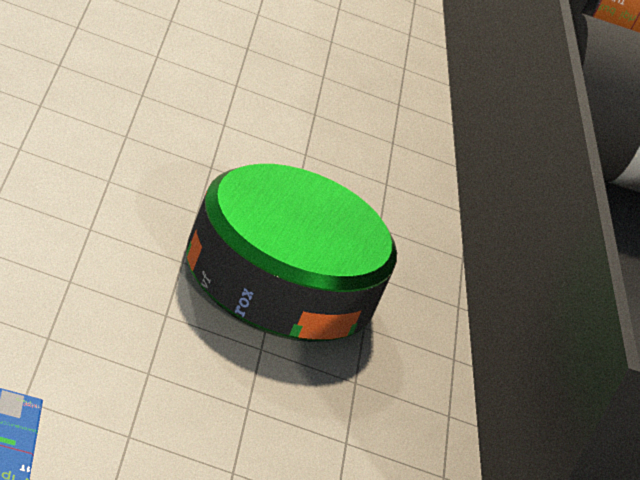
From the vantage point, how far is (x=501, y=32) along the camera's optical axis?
3.307 feet

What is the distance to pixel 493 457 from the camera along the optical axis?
811mm

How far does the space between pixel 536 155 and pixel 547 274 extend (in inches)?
3.28

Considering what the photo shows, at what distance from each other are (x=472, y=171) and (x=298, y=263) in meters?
0.17

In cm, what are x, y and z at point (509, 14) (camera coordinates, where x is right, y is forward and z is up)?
(9.2, 100.3, 10.9)

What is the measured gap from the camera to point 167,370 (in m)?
0.81

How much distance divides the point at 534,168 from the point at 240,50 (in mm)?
217

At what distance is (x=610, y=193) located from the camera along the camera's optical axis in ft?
3.43

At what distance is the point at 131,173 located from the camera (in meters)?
0.91

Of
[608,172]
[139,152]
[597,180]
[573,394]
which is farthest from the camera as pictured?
[608,172]

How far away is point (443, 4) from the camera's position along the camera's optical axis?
45.79 inches

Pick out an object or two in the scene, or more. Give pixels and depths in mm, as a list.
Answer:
- can (290,252): 838 mm

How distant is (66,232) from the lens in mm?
858

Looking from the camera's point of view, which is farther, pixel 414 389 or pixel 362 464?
pixel 414 389

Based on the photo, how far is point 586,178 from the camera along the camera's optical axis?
80.1 centimetres

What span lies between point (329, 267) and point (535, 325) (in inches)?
3.49

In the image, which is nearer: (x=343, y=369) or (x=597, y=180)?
(x=597, y=180)

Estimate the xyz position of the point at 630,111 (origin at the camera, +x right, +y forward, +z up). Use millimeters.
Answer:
(150, 1002, 62)
